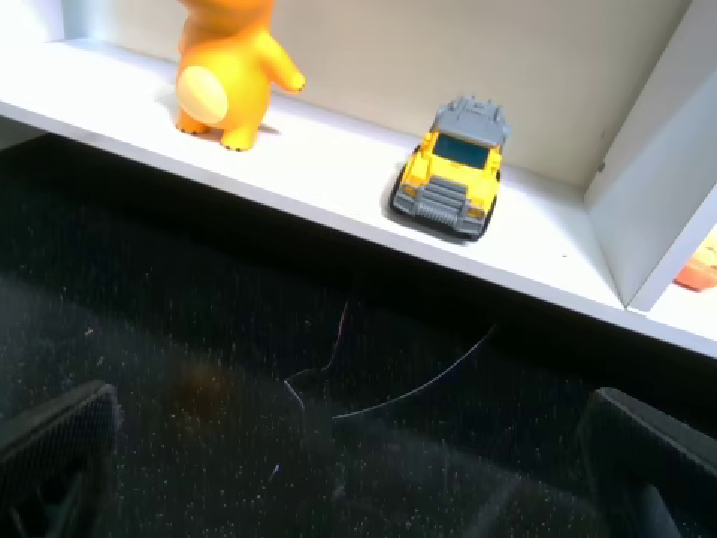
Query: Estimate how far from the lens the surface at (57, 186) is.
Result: Around 0.415 m.
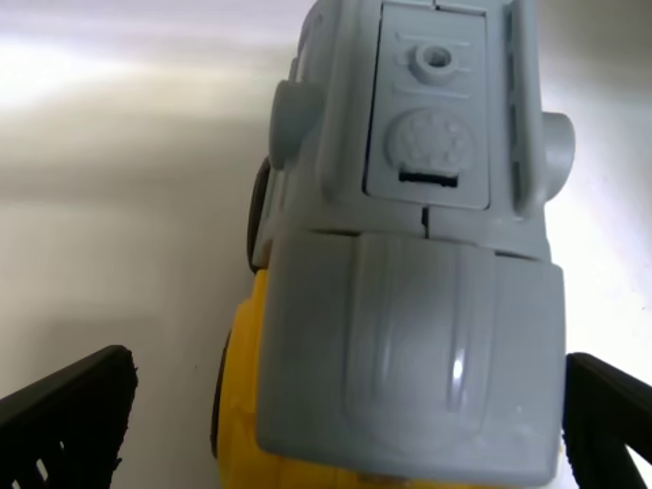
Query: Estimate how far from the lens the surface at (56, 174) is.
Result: Around 0.126 m.
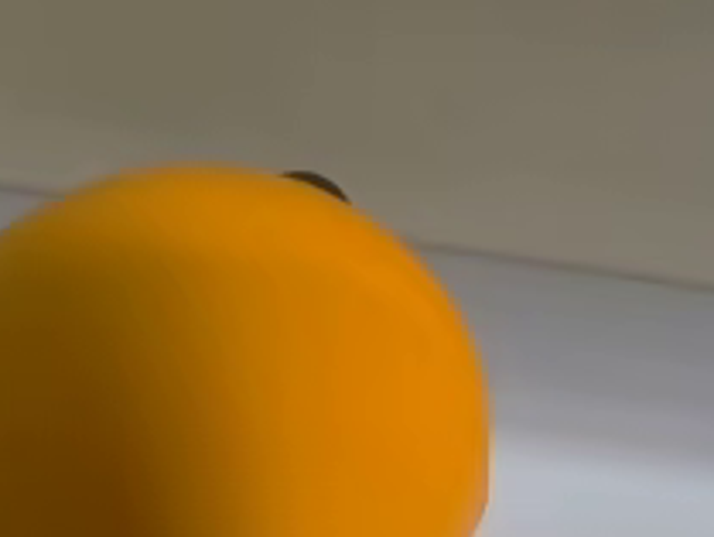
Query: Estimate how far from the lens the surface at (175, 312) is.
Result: Around 0.083 m.
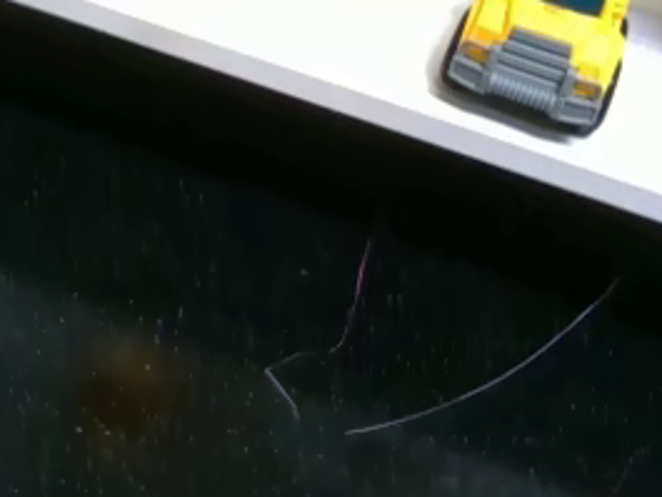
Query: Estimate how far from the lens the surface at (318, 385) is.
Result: Around 0.311 m.
